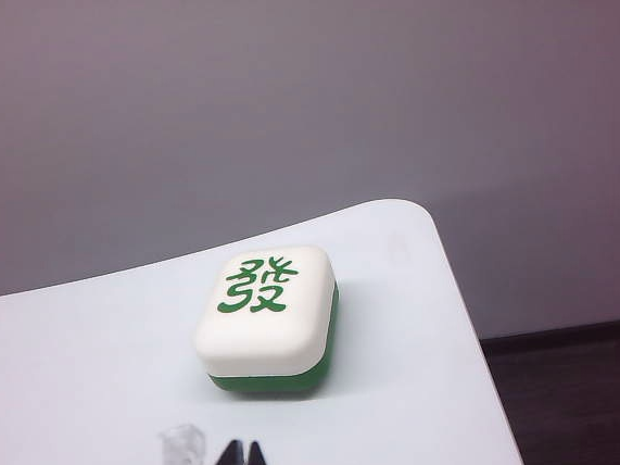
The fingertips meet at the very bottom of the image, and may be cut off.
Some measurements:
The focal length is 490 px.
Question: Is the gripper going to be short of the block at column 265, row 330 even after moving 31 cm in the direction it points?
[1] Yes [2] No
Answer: [2]

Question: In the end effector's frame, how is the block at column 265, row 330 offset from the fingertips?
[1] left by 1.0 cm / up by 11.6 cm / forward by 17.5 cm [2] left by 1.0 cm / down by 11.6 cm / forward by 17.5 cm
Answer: [2]

